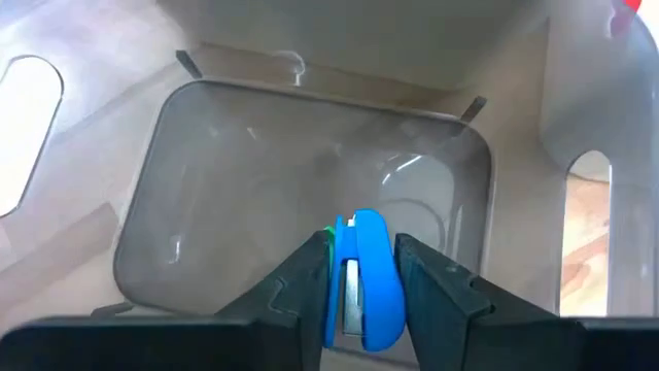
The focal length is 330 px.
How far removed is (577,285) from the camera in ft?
0.539

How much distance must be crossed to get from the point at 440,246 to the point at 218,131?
0.459 ft

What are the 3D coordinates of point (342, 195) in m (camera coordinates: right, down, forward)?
(0.005, 0.003, 0.184)

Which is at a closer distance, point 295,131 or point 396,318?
point 396,318

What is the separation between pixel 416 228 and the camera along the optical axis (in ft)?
0.583

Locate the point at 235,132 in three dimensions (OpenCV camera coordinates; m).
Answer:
(-0.057, -0.033, 0.195)

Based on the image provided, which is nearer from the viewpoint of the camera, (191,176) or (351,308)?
(351,308)

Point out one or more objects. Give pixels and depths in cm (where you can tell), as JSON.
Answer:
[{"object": "clear grey bin", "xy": [308, 196]}, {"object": "blue tape roll", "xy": [368, 278], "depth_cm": 9.1}]

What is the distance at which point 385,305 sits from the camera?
3.43 inches

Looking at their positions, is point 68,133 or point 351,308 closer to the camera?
point 351,308

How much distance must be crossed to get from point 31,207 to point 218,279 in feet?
0.359

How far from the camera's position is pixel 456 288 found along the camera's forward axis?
0.224 feet

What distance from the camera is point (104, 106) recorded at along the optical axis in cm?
19.7

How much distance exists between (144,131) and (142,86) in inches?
1.17

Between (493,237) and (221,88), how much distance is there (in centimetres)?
17.5

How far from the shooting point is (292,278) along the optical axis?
0.241ft

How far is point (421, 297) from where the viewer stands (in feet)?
0.269

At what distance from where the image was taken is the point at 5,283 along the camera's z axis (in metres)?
0.168
